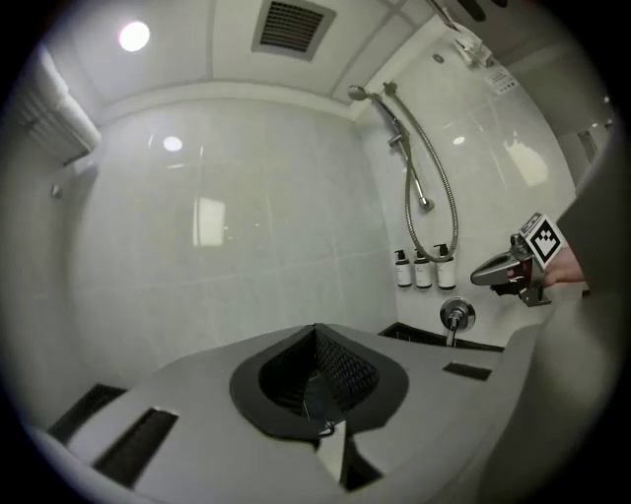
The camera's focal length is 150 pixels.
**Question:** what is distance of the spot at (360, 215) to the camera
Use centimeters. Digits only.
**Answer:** 64.8

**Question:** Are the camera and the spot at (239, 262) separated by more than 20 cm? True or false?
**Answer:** true

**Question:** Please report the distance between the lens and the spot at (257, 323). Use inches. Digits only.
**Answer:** 17.2

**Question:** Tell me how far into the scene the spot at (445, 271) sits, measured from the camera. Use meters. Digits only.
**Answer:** 0.410

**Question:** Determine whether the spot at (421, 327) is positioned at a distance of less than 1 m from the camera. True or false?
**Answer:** true

